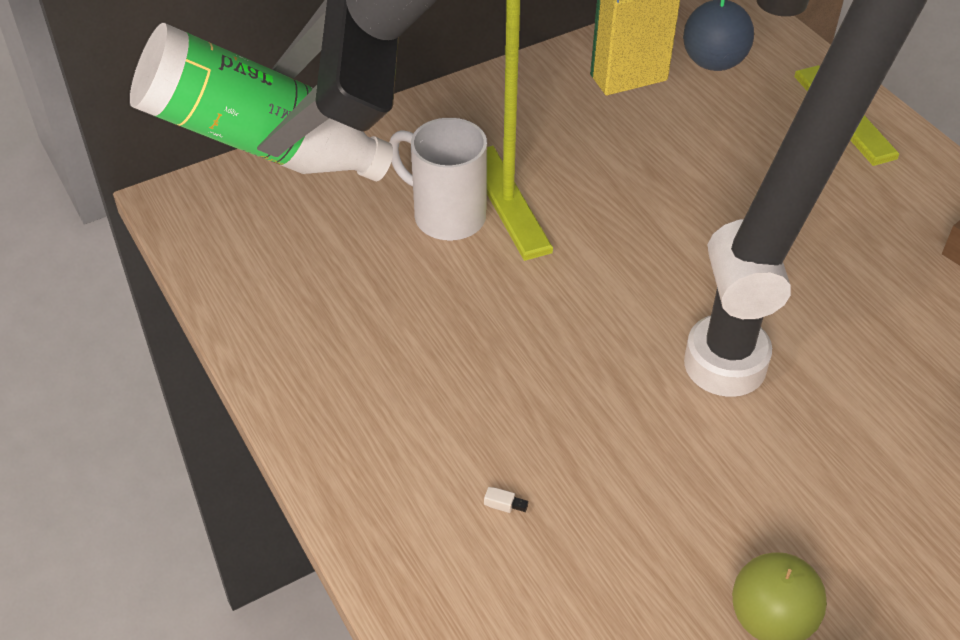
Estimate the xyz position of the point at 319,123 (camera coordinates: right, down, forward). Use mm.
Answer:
(-104, -127, 788)

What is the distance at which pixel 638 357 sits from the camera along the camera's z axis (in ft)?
3.610

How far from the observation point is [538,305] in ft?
3.745

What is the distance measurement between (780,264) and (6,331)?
1.722 metres

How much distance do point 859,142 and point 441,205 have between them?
1.500ft

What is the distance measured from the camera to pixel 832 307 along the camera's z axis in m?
1.141

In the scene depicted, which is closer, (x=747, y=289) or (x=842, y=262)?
(x=747, y=289)

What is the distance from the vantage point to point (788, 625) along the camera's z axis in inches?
34.44

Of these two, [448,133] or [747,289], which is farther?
[448,133]

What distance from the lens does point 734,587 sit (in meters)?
0.906

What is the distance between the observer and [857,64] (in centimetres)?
82.4

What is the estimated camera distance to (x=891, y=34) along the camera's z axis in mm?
804

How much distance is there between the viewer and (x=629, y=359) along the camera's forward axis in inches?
43.25

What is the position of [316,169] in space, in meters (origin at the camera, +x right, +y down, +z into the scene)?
(-0.115, -0.105, 0.854)

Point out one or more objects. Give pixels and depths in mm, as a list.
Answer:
- bottle [243, 105]: 806 mm
- mug [446, 187]: 1146 mm

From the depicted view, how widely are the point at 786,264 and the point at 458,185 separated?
1.069 ft

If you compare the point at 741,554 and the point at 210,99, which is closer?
the point at 210,99

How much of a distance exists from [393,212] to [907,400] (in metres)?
0.518
